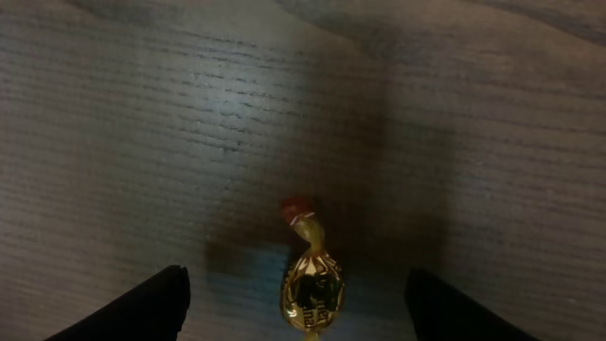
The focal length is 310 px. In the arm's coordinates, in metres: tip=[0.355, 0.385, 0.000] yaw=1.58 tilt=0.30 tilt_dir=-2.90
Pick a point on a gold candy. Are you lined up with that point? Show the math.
Gold candy: at (311, 284)
Going straight down, the gripper lands at: (302, 268)
Offset right in the image: about 0.003 m
Offset up in the image: about -0.004 m
Image right, in the arm's axes = (cos(yaw), sin(yaw)) = (cos(1.58), sin(1.58)) = (-0.009, 1.000)
Image up, in the arm's axes = (-sin(yaw), cos(yaw)) = (-1.000, -0.009)
Move = offset right * image right + offset up * image up = 0.003 * (-0.009, 1.000) + (-0.004) * (-1.000, -0.009) = (0.004, 0.003) m
Target = tip + move = (0.355, 0.385) + (0.004, 0.003) = (0.359, 0.388) m
Length of the move = sqrt(0.004^2 + 0.003^2) = 0.005 m
Lined up (within 0.02 m)? 0.005 < 0.02, so yes
